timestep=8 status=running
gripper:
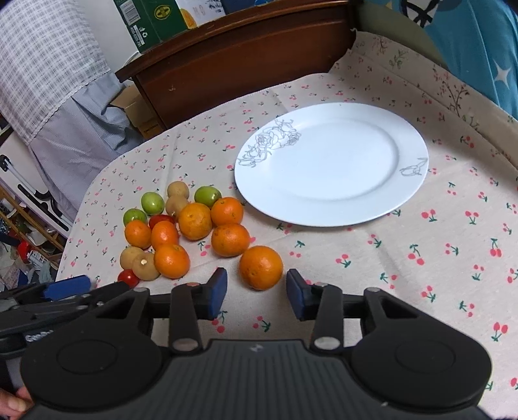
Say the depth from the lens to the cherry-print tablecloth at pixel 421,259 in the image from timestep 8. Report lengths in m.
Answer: Roughly 0.142m from the viewpoint.
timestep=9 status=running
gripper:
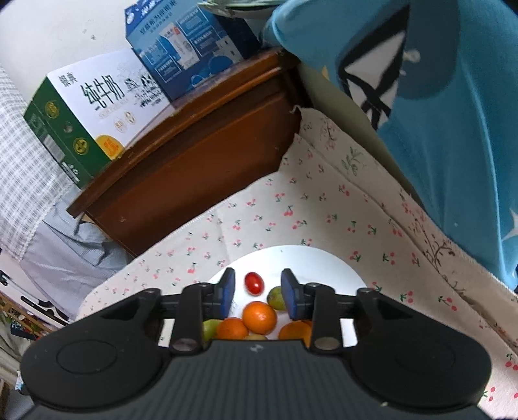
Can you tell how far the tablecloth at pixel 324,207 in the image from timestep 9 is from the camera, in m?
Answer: The tablecloth at pixel 324,207 in the image from timestep 9 sits about 0.277m away.
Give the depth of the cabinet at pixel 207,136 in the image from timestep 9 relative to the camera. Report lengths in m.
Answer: The cabinet at pixel 207,136 in the image from timestep 9 sits about 0.337m away.
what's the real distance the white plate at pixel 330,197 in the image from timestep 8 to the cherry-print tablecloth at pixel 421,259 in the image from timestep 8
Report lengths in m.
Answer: 0.094m or so.
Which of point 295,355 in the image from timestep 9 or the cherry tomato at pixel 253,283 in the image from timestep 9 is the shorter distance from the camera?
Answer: Point 295,355 in the image from timestep 9 is closer.
